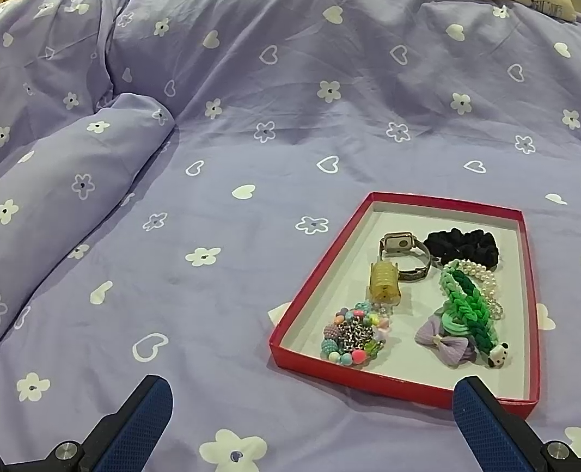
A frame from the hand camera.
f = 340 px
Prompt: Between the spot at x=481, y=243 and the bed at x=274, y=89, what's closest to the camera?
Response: The spot at x=481, y=243

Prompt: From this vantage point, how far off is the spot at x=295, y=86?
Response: 57.4 cm

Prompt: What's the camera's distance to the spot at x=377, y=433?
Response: 19.6 cm

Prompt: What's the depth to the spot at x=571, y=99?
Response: 44.8 cm

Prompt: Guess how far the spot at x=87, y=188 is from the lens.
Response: 48.6 cm

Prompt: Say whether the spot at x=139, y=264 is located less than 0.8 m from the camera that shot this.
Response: Yes

